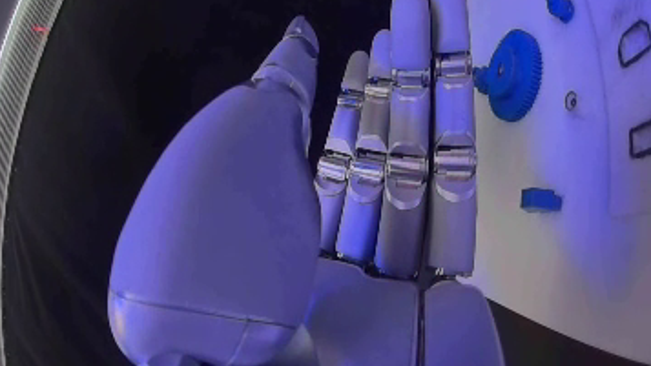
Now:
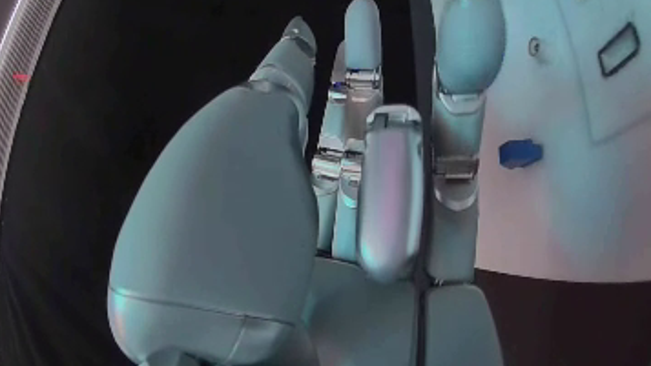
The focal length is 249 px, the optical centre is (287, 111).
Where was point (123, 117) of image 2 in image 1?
[141, 79]
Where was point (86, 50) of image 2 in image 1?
[107, 8]
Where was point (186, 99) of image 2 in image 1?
[207, 68]
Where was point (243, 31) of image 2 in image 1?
[268, 6]
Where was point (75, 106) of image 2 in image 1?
[93, 64]
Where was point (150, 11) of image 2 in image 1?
out of view
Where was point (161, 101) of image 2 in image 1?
[181, 67]
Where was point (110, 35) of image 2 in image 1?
out of view
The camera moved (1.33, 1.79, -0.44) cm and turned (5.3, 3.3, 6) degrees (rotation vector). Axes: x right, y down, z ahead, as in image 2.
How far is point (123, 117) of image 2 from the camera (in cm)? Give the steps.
In image 1: (141, 79)
Lens distortion: too large to triangulate
Depth by eye ≈ 63.5 cm
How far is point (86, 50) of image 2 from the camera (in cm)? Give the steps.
In image 1: (107, 8)
Lens distortion: too large to triangulate
Depth by eye ≈ 72.5 cm
